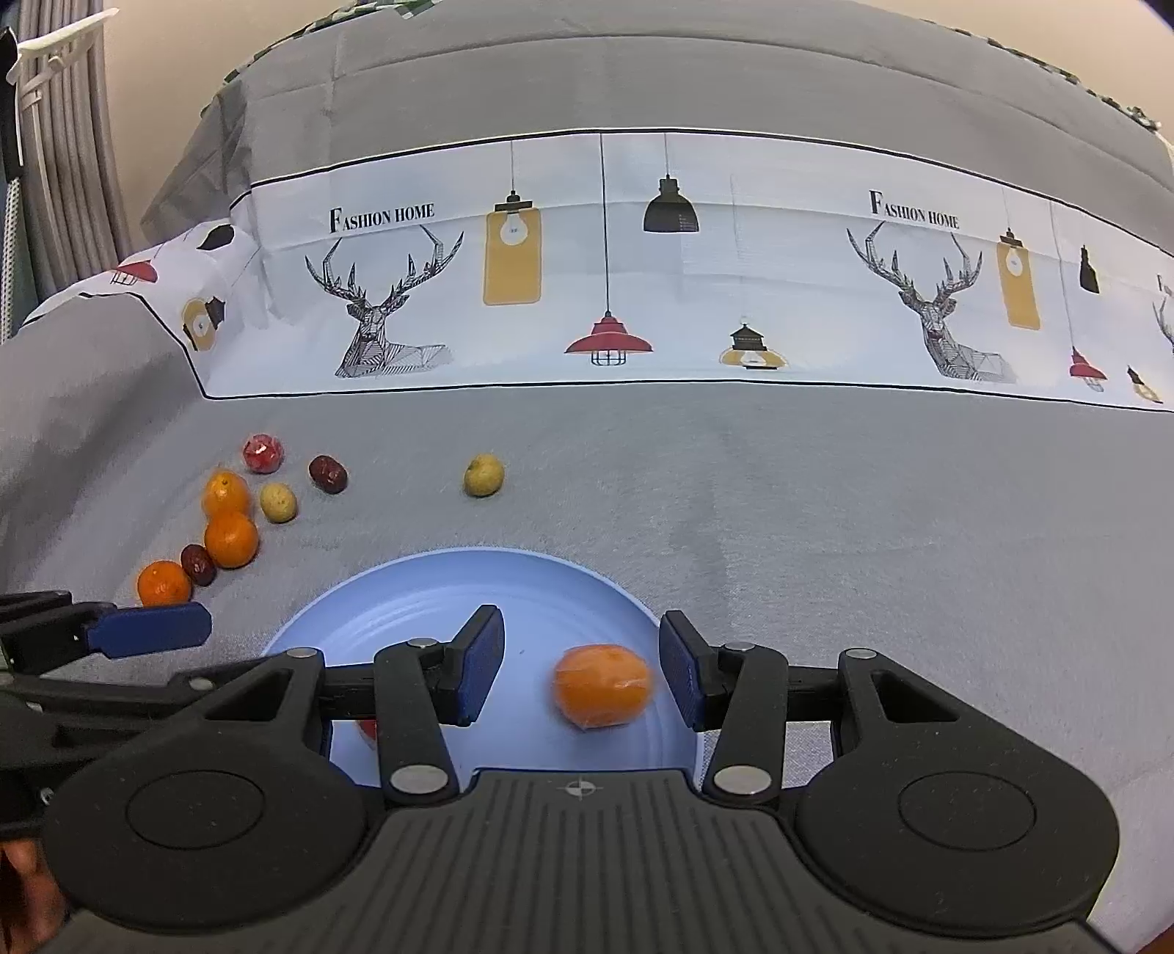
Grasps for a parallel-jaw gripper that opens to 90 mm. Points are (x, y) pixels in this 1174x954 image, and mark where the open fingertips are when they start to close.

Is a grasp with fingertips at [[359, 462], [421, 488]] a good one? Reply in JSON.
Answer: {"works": false, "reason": "misses"}

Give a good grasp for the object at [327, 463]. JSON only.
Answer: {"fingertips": [[308, 495], [349, 465]]}

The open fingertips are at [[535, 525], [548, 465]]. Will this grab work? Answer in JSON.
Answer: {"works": false, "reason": "misses"}

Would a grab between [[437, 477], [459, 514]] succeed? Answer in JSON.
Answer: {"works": false, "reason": "misses"}

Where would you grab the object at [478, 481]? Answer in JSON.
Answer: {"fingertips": [[451, 487], [519, 473]]}

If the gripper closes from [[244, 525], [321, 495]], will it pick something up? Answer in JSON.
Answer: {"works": false, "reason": "blocked"}

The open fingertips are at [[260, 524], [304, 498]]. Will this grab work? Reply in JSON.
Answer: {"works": true}

